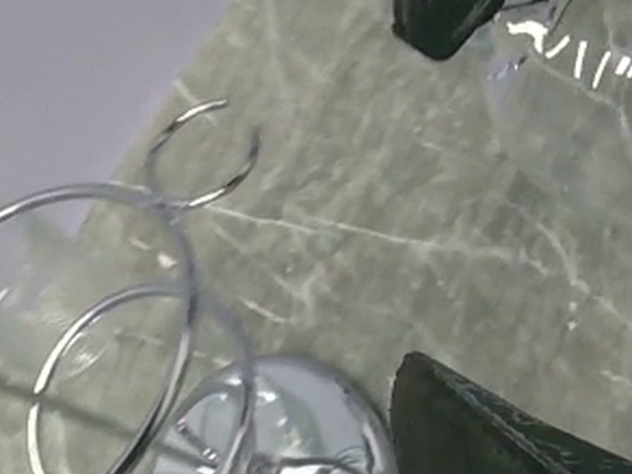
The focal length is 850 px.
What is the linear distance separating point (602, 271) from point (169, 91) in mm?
340

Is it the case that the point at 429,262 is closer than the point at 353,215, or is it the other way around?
the point at 429,262

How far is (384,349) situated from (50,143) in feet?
0.912

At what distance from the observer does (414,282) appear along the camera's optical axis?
50.2cm

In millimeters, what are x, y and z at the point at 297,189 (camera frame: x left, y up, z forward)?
(13, 31, 561)

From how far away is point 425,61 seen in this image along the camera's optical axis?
56.7 cm

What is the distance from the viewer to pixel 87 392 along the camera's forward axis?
21.78 inches

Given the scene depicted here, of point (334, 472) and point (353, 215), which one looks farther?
point (353, 215)

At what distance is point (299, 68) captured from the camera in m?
0.607

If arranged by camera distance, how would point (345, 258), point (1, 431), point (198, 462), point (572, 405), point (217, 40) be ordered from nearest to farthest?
point (572, 405), point (198, 462), point (345, 258), point (1, 431), point (217, 40)

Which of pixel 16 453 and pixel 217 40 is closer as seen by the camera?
pixel 16 453

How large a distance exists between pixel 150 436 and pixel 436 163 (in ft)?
1.092

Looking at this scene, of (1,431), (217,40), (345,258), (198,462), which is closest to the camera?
(198,462)

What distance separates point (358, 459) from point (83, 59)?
0.334 metres

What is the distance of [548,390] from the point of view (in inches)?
17.67

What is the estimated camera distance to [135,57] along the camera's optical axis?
0.620 m

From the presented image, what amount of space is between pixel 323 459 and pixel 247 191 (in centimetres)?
19.9

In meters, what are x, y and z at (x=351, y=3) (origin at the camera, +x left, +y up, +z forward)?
(-0.023, 0.164, 0.614)

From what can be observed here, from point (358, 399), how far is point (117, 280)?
0.676 ft

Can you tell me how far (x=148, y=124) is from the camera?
64.0 centimetres

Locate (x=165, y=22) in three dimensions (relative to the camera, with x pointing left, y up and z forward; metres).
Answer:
(0.113, 0.160, 0.631)

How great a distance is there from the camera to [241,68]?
628 mm

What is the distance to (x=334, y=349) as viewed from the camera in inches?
19.76
